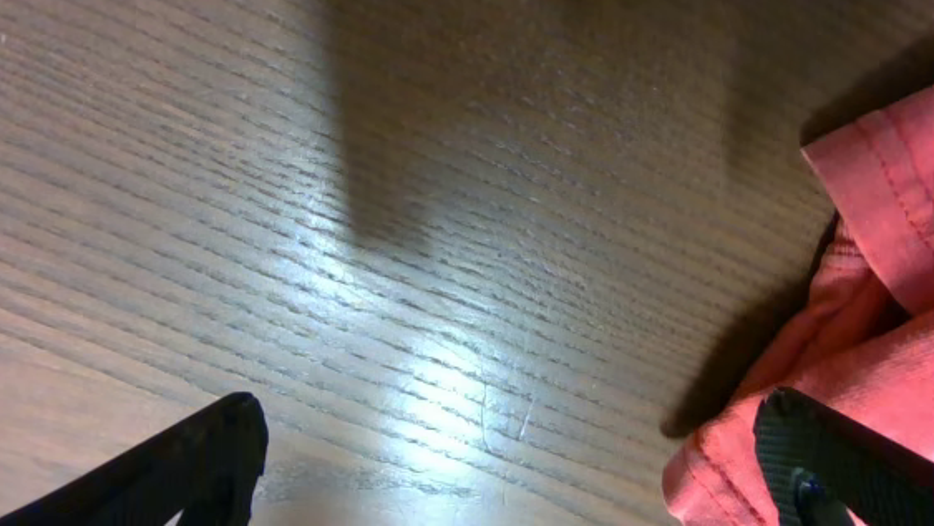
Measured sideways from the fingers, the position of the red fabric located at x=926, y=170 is 10 cm to the right.
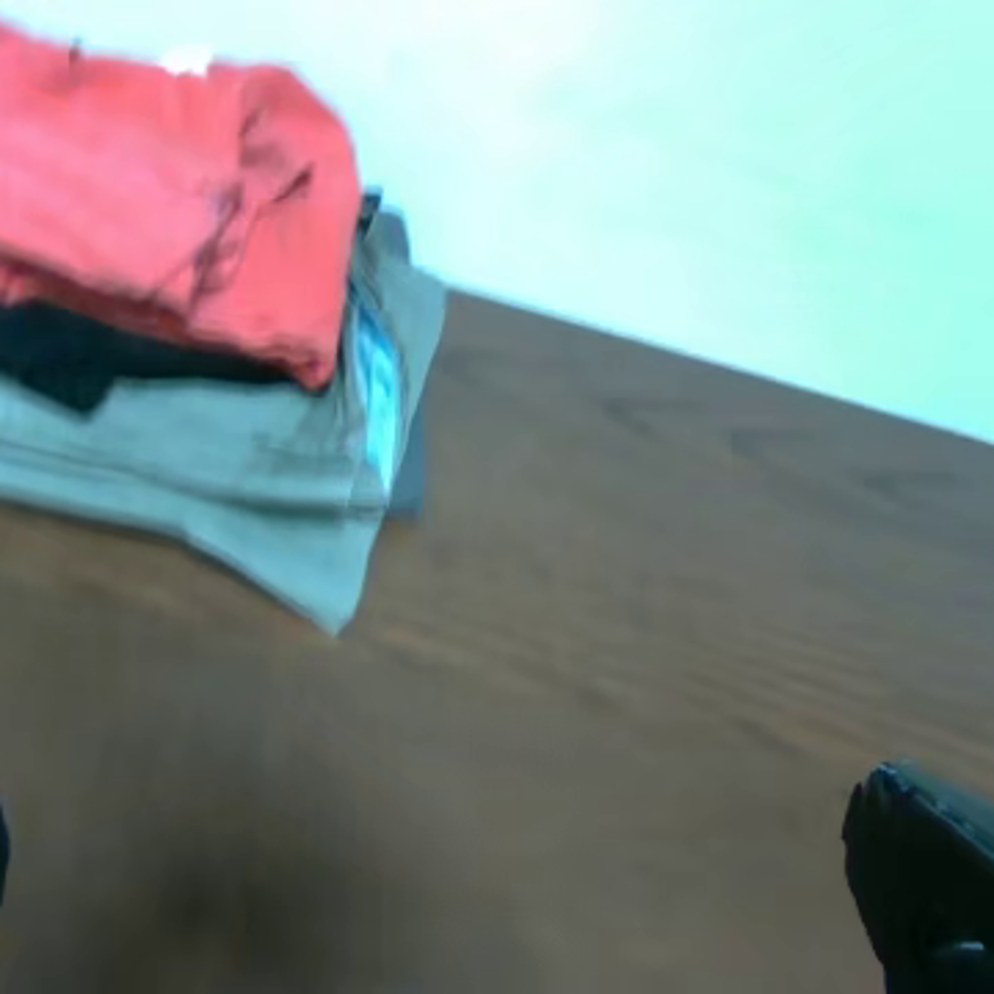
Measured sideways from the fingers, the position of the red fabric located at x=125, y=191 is 12 cm to the left.
